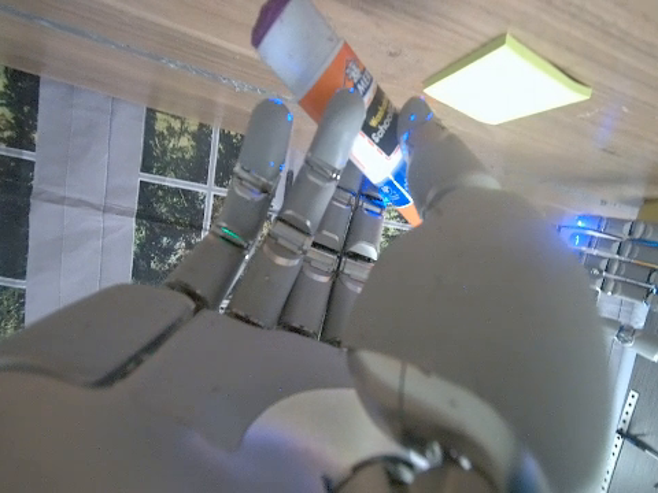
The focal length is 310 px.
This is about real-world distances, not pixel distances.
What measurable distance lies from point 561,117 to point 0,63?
712 millimetres

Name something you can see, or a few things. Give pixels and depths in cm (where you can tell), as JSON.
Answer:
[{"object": "sticky note", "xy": [505, 80], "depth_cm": 18.5}, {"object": "glue stick", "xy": [329, 84]}]

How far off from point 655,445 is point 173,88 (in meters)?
2.198

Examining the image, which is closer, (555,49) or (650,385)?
(555,49)

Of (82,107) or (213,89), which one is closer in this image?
(213,89)

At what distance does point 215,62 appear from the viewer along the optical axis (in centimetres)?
28.7

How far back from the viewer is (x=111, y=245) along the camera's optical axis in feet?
1.845

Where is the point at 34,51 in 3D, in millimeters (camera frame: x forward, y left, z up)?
(390, 336, 207)

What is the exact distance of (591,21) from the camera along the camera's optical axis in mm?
132

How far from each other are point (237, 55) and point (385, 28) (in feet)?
0.454

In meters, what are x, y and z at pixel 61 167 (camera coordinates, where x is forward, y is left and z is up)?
(0.540, 0.432, 0.117)

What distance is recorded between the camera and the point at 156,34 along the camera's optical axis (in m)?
0.266

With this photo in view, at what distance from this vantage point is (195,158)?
56.5cm

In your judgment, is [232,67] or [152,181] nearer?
[232,67]

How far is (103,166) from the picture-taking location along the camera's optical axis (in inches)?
21.58

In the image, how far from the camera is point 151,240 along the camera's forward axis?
0.570 metres

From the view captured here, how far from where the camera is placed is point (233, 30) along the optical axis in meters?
0.227

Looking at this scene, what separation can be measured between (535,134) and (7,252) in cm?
76.5
